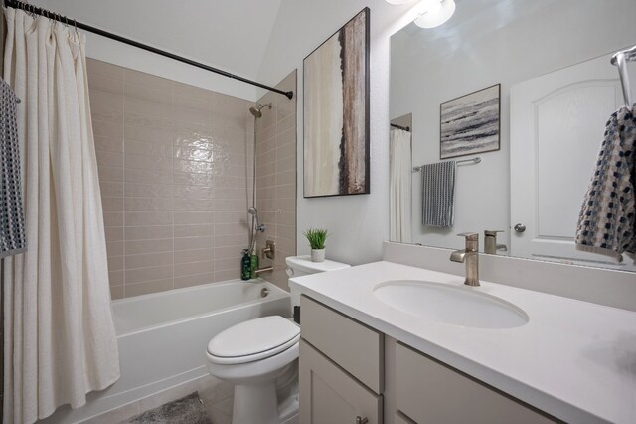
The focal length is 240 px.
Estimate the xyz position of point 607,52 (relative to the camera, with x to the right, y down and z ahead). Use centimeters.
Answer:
(75, -41, 63)

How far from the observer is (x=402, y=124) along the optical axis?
1112mm

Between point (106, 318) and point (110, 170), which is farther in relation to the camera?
point (110, 170)

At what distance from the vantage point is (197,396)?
4.66ft

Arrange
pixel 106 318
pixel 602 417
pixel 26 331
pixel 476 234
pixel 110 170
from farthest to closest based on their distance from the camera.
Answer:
pixel 110 170
pixel 106 318
pixel 26 331
pixel 476 234
pixel 602 417

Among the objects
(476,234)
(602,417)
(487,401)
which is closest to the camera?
(602,417)

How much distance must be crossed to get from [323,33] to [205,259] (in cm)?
190

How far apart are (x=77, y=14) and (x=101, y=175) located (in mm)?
1052

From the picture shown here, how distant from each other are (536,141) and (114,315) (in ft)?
8.09

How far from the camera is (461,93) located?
0.93 meters

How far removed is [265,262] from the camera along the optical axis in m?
2.20

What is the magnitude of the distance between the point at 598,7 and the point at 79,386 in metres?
2.37

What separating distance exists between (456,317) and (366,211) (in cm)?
62

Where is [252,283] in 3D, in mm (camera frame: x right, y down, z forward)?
(-583, 636, 2189)

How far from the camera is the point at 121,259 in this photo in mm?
1784

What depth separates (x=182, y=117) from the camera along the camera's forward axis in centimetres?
200

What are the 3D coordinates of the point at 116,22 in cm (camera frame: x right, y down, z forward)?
(-141, -132, 171)

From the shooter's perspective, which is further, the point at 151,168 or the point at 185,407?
the point at 151,168

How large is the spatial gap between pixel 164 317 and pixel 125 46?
2.02 m

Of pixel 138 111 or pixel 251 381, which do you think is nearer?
pixel 251 381

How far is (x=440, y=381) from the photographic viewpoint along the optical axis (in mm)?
445

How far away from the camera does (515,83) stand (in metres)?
0.79

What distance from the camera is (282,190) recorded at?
1952 mm
